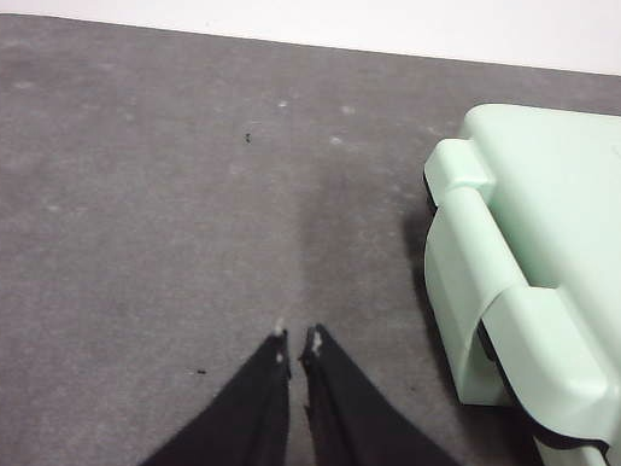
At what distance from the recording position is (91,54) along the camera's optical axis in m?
0.564

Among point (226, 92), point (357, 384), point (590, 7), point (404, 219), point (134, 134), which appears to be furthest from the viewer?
point (590, 7)

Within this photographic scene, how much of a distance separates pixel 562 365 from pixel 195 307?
0.178 metres

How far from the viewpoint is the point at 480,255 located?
0.236 meters

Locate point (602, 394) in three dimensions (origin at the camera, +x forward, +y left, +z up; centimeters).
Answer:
(17.1, -8.9, -4.9)

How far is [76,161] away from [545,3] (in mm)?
564

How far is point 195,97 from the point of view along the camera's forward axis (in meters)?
0.505

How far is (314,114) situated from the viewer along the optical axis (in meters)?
0.505

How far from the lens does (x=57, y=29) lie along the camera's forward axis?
618 mm

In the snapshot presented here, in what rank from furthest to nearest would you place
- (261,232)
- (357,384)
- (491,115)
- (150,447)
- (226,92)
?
1. (226,92)
2. (261,232)
3. (491,115)
4. (150,447)
5. (357,384)

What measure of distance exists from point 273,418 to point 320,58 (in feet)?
1.961

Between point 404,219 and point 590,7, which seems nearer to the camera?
point 404,219

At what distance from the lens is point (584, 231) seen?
227mm

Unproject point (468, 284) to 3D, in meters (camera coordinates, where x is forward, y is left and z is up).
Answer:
(0.238, -0.068, -0.022)

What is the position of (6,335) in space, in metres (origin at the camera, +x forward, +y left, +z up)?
(0.259, 0.143, -0.048)

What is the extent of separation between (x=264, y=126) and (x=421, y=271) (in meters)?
0.210

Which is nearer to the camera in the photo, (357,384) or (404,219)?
(357,384)

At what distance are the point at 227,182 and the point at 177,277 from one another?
0.105 m

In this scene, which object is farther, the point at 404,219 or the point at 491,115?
the point at 404,219

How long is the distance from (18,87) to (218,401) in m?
0.480

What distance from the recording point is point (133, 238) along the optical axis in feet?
1.070

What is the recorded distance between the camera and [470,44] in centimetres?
67.8

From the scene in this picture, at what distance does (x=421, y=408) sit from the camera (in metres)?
0.254
